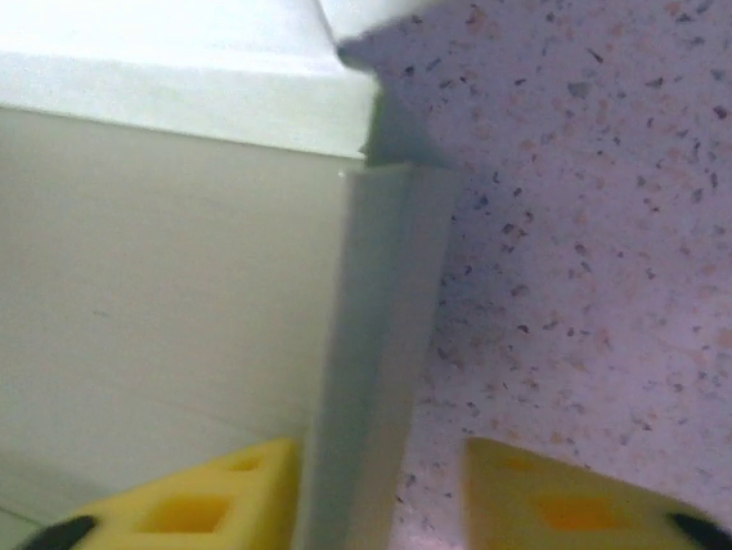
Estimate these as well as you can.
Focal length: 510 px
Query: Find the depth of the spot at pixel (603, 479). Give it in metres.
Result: 0.072
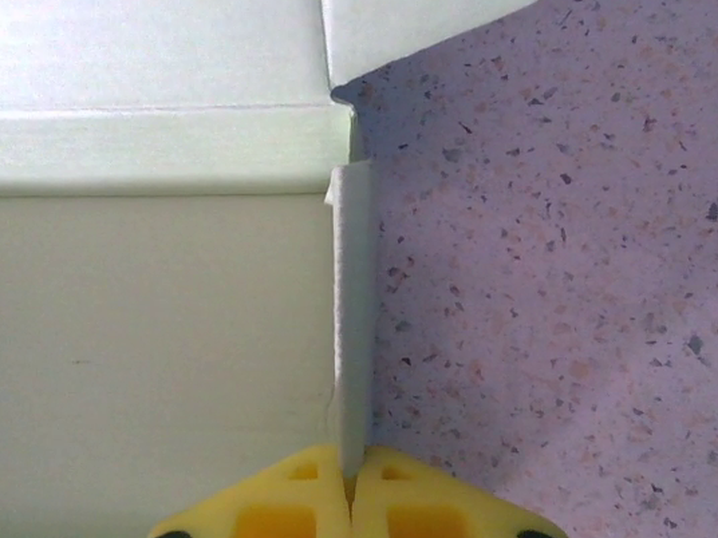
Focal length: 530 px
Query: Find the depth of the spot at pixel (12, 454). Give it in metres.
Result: 0.127
